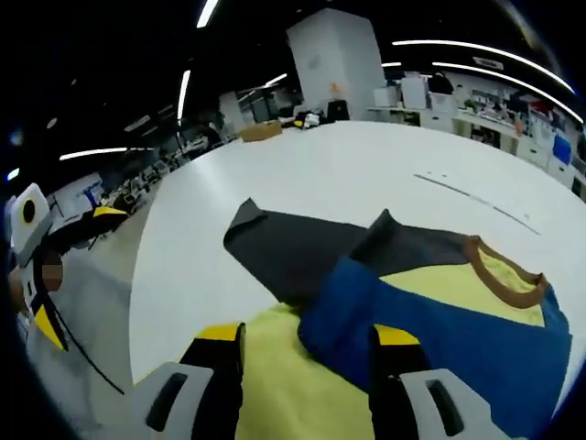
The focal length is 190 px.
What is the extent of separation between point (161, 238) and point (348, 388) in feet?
1.477

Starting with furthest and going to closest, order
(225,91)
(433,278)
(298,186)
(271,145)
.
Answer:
(225,91) > (271,145) > (298,186) > (433,278)

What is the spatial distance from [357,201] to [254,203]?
0.648ft

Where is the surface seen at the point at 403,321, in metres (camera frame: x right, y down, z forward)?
(0.084, 0.072, 0.135)

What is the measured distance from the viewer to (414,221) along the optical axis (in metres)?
0.236

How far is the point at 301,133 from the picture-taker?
0.920 metres

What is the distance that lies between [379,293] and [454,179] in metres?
0.328

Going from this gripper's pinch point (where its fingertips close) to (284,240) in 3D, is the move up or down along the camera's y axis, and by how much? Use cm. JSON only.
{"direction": "up", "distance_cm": 4.7}

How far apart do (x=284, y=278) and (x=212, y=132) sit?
17.143 ft

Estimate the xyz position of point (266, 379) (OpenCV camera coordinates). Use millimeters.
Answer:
(-28, 114, 120)

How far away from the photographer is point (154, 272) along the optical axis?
0.884 ft

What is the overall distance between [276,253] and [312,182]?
204 mm

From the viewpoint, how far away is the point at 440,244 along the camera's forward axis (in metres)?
0.189

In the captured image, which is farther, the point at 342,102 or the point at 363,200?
the point at 342,102

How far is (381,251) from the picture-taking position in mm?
202

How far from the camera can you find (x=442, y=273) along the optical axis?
159 millimetres

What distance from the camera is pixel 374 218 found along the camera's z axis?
0.259 m

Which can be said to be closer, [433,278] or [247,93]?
[433,278]

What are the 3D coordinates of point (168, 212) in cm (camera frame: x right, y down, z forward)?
(-40.2, -6.8, 48.4)

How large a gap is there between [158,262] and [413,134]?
0.890m

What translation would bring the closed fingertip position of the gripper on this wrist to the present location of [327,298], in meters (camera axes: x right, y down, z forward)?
(0.009, -0.003, 0.027)

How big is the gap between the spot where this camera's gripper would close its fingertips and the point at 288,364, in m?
0.052

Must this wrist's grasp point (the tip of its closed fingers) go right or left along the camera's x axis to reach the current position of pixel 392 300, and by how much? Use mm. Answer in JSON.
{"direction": "right", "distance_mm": 68}

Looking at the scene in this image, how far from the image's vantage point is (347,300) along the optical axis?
0.488 feet

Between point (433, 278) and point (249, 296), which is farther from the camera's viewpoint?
point (249, 296)

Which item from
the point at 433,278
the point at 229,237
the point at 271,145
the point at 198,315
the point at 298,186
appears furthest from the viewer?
the point at 271,145

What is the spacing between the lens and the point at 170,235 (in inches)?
14.26
